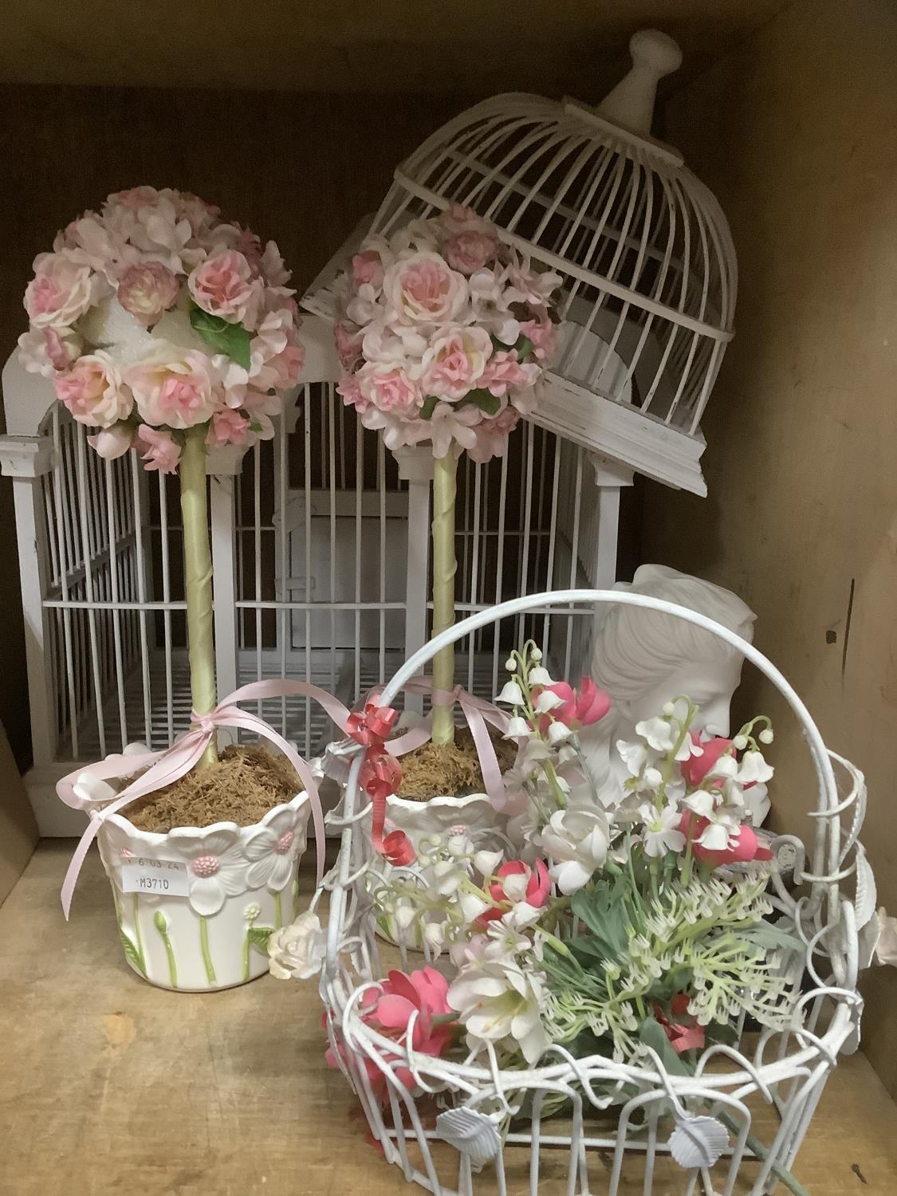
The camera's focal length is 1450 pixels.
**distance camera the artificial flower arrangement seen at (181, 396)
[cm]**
Around 60.6 cm.

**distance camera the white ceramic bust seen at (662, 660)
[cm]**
Around 64.9 cm.

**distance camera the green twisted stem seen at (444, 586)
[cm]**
Around 68.3 cm.

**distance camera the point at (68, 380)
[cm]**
Around 61.3 cm.

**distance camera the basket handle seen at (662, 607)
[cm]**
Around 55.4 cm.

